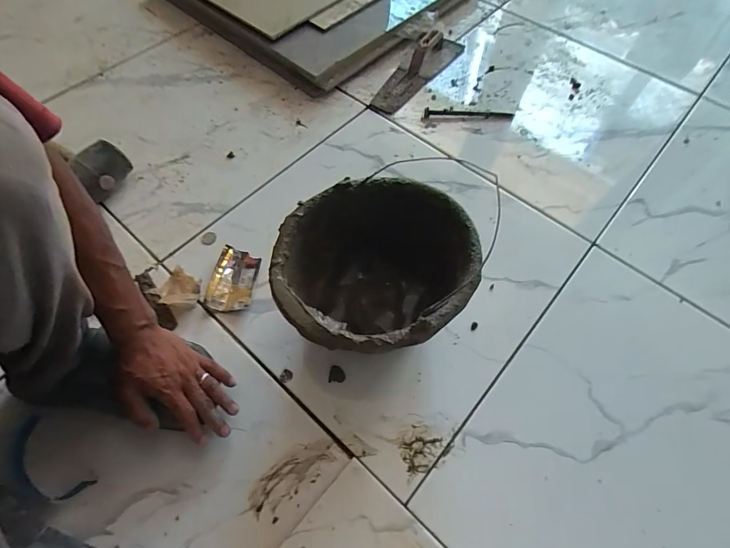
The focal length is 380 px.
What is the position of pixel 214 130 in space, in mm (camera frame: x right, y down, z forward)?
(-303, -289, 773)

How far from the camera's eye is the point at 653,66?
2.907ft

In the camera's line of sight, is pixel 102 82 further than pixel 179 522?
Yes

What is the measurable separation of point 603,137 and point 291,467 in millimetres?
816

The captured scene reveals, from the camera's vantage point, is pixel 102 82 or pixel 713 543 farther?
pixel 102 82

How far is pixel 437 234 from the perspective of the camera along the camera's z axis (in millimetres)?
526

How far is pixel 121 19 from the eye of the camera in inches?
37.37

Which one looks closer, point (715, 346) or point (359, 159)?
point (715, 346)

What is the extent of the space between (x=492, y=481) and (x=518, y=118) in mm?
670

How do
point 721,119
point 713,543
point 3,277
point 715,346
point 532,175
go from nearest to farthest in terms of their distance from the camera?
point 3,277 < point 713,543 < point 715,346 < point 532,175 < point 721,119

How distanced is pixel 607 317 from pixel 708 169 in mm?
407

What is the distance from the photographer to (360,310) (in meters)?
0.57

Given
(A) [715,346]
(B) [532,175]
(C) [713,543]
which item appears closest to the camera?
(C) [713,543]

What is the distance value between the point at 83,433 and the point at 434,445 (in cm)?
44.8

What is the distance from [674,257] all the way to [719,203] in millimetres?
168

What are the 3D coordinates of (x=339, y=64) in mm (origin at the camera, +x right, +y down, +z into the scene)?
(-52, -436, 797)

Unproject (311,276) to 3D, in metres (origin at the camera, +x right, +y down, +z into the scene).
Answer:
(-0.076, 0.004, 0.543)

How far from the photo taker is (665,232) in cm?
65.8

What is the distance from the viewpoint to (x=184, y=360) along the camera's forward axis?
1.549ft

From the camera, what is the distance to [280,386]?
0.53 m

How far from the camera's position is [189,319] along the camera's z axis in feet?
1.90

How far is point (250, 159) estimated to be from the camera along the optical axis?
2.386 feet

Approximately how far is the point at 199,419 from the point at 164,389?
56 millimetres
